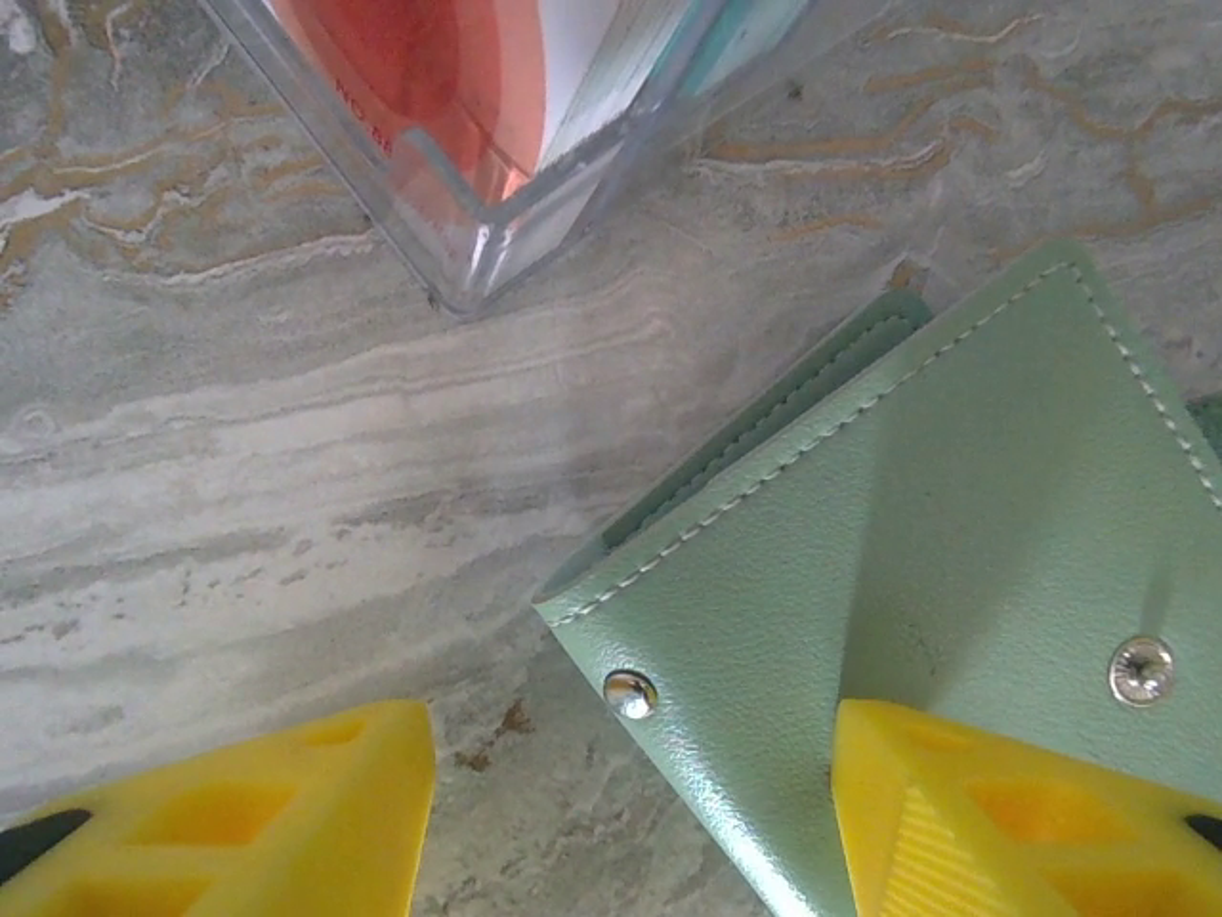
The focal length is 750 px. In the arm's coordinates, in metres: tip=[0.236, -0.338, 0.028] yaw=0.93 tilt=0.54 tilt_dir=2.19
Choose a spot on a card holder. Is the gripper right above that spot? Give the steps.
Card holder: at (969, 501)
Where the gripper would land: (630, 741)
Error right in the image ≈ 0.041 m
Error up in the image ≈ 0.030 m
Image right, in the arm's axes = (cos(yaw), sin(yaw)) = (cos(0.93), sin(0.93)) = (0.598, 0.802)
Image up, in the arm's axes = (-sin(yaw), cos(yaw)) = (-0.802, 0.598)
Move = error right · image right + error up · image up = 0.041 · (0.598, 0.802) + 0.030 · (-0.802, 0.598) = (0.000, 0.051) m
Target = tip + move = (0.236, -0.338) + (0.000, 0.051) = (0.236, -0.287) m
Distance to move = √(0.000² + 0.051²) = 0.051 m
Lined up (within 0.02 m)? 0.051 ≥ 0.02, so no
